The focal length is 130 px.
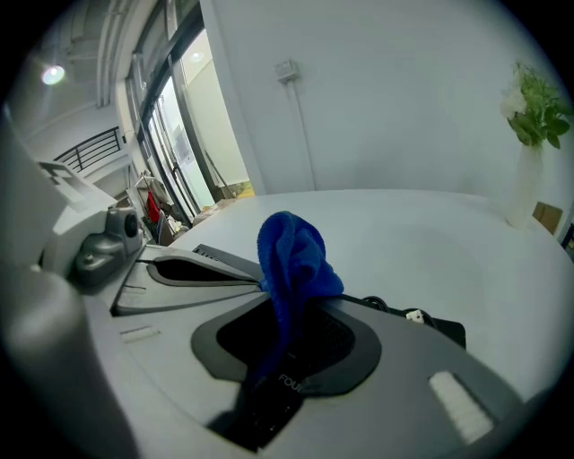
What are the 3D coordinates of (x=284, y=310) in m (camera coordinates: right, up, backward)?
(-0.003, -0.056, -0.080)

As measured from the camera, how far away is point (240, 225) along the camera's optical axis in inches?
15.61

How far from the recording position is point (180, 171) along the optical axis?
5.323ft

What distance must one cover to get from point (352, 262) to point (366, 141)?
1.577 ft

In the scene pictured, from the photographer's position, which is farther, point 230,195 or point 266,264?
point 230,195

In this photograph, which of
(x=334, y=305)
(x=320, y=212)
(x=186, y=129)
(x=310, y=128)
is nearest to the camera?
(x=334, y=305)

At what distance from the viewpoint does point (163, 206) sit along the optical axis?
2070mm

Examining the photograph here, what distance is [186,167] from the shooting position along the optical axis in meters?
1.516

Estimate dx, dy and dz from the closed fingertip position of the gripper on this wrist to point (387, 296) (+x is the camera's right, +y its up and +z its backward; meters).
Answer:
(0.122, -0.031, -0.022)

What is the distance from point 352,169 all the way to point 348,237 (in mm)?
398

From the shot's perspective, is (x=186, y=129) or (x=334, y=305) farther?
(x=186, y=129)

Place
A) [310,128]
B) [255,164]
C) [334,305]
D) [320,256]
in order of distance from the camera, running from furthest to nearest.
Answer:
1. [255,164]
2. [310,128]
3. [320,256]
4. [334,305]

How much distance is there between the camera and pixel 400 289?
129 mm

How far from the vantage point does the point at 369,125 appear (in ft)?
1.257

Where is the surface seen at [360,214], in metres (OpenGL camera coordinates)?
(0.160, 0.024, -0.286)

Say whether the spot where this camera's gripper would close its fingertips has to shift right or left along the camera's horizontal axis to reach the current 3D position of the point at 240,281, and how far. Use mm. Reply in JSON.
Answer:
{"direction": "left", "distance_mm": 33}

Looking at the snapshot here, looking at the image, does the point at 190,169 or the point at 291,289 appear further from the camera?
the point at 190,169

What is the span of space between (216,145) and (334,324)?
1589 mm

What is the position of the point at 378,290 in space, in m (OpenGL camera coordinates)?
(0.109, -0.080, -0.138)

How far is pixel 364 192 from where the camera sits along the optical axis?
14.91 inches

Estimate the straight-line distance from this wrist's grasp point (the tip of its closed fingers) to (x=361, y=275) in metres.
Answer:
0.120

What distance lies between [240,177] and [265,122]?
819mm

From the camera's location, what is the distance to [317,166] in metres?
0.566

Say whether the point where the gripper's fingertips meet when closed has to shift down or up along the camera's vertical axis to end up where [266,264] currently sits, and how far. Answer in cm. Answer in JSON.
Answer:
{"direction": "up", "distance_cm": 2.7}

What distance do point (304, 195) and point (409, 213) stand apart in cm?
32.2

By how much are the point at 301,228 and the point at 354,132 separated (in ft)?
1.746

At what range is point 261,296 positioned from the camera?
88mm
